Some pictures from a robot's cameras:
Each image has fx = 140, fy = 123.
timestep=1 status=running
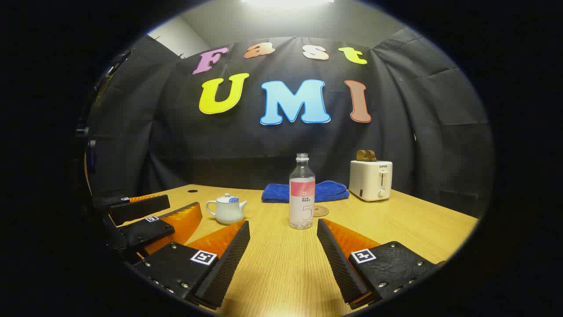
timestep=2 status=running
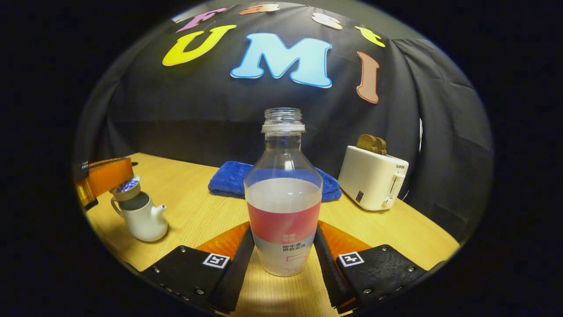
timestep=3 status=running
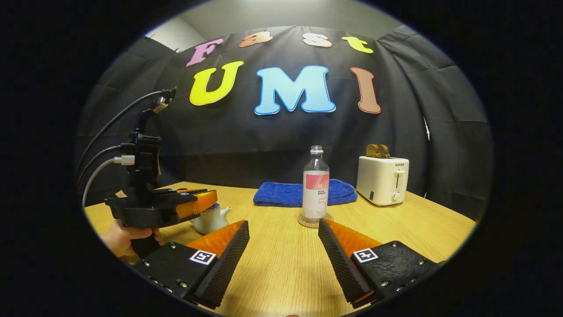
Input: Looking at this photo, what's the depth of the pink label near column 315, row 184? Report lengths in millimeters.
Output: Approx. 271 mm.
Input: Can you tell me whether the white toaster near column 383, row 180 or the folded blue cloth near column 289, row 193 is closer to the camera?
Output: The white toaster.
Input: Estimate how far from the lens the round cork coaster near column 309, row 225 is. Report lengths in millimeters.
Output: Approx. 279 mm.
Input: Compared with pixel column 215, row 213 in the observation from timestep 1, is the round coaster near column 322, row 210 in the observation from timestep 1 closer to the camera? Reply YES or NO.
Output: NO.
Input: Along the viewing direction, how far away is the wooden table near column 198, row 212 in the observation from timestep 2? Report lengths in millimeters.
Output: Approx. 213 mm.
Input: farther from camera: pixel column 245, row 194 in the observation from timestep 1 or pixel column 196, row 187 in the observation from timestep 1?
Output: Pixel column 196, row 187 in the observation from timestep 1.
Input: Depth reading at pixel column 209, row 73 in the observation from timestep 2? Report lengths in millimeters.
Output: Approx. 336 mm.
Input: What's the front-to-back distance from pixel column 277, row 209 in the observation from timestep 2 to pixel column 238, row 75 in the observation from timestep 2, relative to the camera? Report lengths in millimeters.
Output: Approx. 267 mm.
